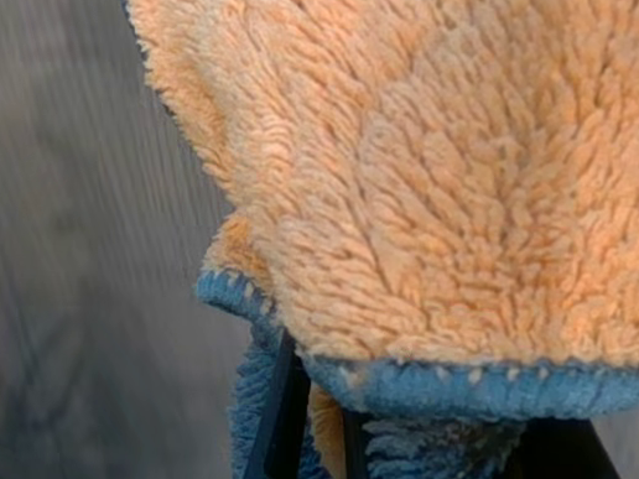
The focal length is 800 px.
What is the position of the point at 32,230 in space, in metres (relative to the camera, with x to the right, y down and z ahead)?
(-0.151, -0.004, 0.425)

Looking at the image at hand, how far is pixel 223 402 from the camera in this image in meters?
0.490

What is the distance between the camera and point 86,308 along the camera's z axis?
1.482 feet

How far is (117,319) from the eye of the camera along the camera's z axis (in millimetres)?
455

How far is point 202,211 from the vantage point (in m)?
0.424

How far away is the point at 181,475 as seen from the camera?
51.9 cm

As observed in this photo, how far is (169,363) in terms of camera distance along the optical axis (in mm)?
474

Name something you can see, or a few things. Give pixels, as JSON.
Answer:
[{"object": "orange cloth", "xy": [497, 78]}]

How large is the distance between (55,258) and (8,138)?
70 millimetres

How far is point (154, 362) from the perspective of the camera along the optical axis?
0.472m

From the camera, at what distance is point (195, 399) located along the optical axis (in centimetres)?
48.8

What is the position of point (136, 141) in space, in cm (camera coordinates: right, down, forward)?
(-9.0, -4.8, 40.2)
